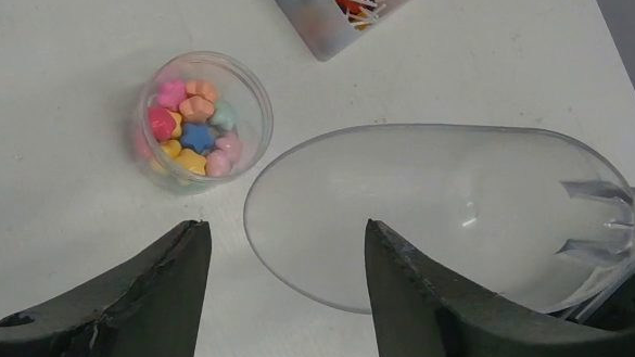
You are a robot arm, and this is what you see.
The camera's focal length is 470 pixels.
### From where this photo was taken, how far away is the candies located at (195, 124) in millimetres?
328

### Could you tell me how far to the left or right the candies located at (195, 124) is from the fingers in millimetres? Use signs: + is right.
-64

